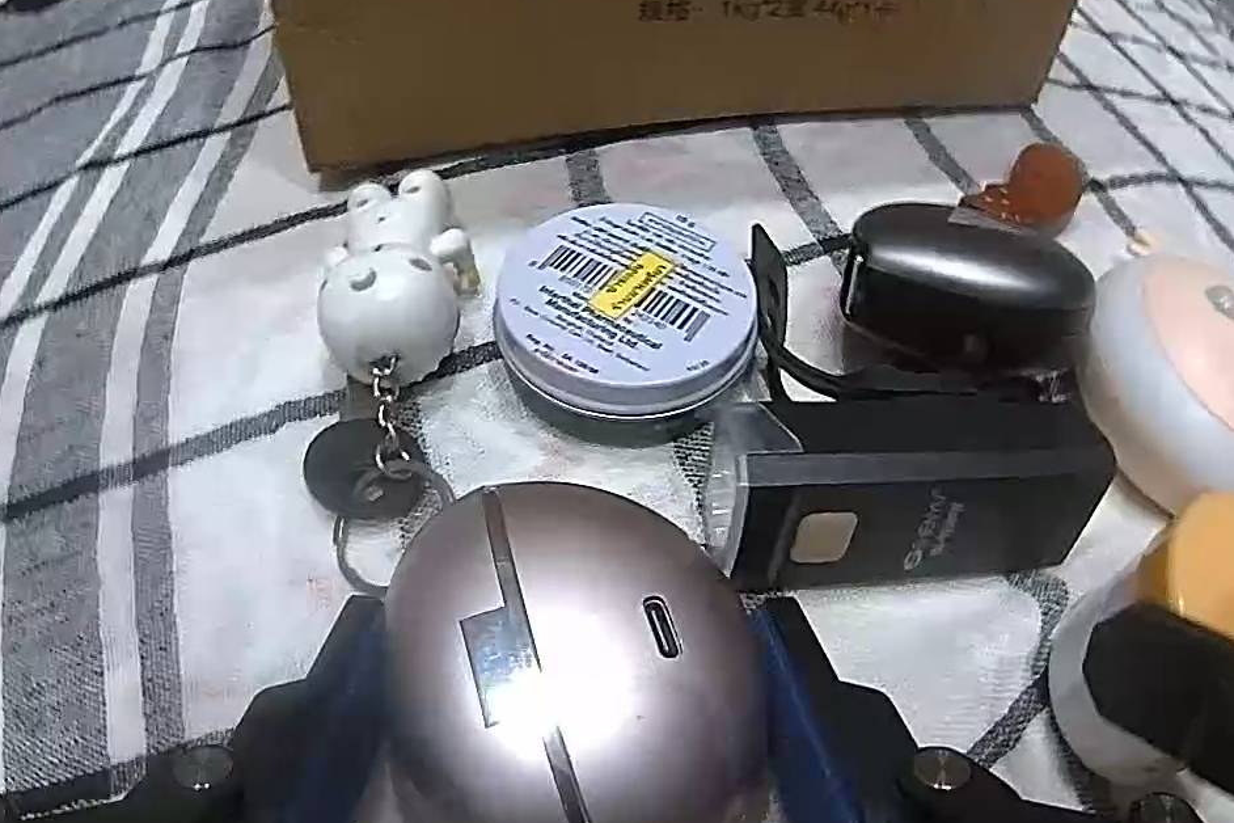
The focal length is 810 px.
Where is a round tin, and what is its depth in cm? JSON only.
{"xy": [625, 321], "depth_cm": 14.0}
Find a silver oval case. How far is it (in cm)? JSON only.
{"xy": [573, 700], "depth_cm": 9.1}
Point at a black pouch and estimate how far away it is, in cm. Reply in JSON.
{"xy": [966, 294], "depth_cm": 12.8}
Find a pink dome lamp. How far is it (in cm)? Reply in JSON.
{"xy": [1200, 385], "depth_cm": 12.1}
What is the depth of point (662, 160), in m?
0.198
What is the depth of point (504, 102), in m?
0.185
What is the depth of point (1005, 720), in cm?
11.4
